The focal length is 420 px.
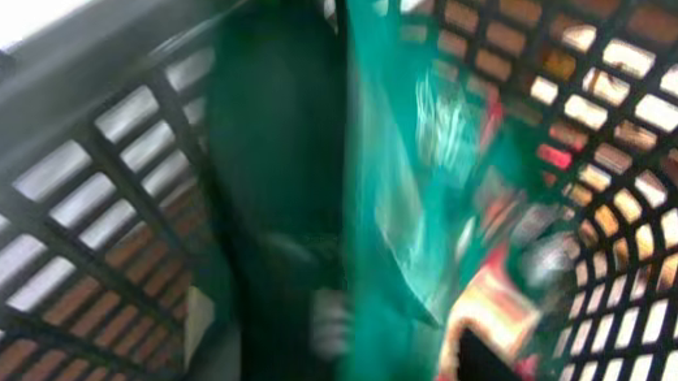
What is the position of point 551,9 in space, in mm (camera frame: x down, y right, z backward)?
(-109, 128, -247)

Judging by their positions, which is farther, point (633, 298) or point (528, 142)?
point (528, 142)

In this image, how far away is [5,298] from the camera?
0.582ft

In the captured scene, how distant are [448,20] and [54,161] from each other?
25.1 cm

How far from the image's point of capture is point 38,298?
0.623ft

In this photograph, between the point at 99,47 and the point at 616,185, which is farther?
the point at 616,185

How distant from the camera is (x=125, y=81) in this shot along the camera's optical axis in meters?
0.17

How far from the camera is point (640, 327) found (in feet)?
0.77

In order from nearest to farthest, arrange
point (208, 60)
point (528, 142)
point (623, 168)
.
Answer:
point (208, 60), point (623, 168), point (528, 142)

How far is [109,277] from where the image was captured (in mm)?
220

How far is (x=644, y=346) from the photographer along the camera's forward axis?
223 millimetres

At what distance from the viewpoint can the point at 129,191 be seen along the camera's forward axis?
20.5 cm

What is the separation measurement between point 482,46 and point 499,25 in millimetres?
20

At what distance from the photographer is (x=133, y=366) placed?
0.879 feet

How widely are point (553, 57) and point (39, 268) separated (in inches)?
11.93

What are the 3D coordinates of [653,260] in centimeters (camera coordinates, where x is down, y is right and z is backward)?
(4.6, 20.4, -26.2)

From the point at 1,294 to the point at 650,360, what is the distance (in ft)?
1.00
